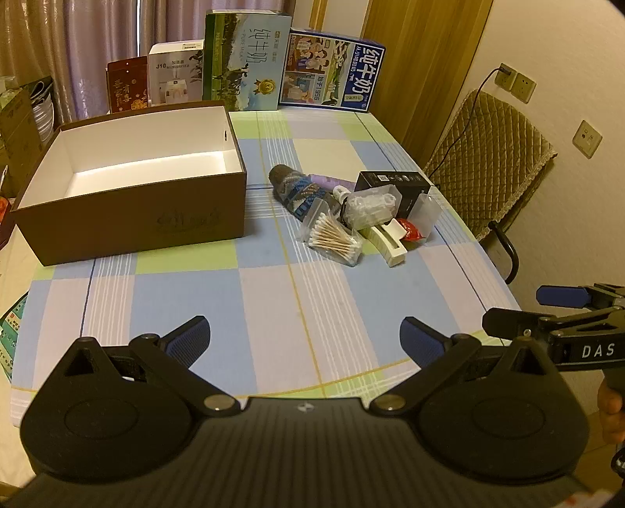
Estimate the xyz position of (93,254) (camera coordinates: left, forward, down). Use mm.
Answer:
(309, 343, 10)

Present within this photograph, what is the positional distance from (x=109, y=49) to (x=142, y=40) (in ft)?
0.726

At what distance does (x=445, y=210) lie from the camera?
571 millimetres

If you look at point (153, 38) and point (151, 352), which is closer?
point (151, 352)

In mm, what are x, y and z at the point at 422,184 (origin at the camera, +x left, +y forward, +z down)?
(-204, 470, -110)

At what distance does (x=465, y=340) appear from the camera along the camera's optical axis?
0.283ft

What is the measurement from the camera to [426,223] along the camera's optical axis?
45.9cm

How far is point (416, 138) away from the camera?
43.32 inches

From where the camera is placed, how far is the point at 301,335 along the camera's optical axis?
0.340m

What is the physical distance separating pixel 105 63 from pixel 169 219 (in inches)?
60.28

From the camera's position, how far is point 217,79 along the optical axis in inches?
24.02

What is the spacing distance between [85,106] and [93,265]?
60.10 inches

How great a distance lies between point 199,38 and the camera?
1172 mm

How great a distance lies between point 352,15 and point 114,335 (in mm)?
1045

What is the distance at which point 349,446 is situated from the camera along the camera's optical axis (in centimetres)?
4.7

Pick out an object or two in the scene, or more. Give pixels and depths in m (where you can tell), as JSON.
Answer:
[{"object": "clear plastic container", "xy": [371, 205]}, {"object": "cream clip", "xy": [385, 238], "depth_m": 0.437}, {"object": "padded chair", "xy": [488, 160], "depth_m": 0.841}, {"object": "brown cardboard box", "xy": [129, 211], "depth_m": 0.318}, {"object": "patterned folded umbrella", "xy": [297, 192], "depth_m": 0.451}, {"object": "black box", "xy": [397, 181], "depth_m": 0.461}]

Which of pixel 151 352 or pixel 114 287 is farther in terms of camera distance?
pixel 114 287

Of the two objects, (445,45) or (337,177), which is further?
(445,45)
